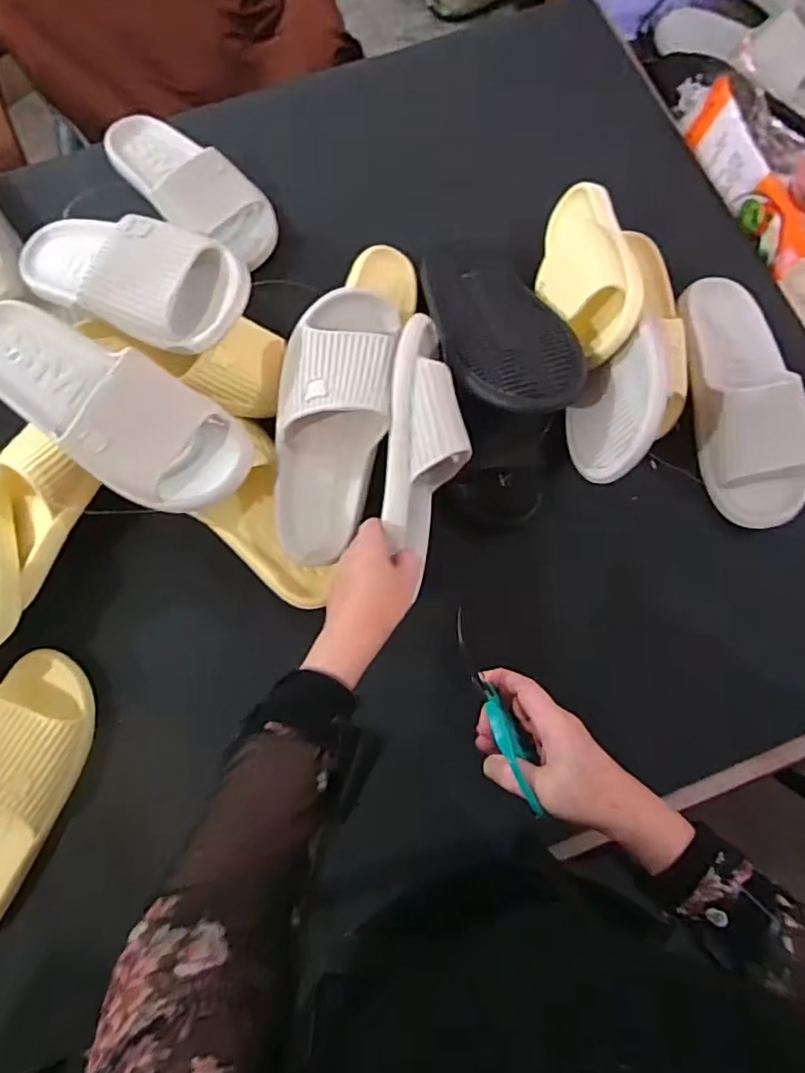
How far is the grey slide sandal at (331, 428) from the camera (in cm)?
56.8
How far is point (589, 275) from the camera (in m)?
0.62
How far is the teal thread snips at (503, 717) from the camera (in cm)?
46.6
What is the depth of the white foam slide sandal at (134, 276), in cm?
57.7
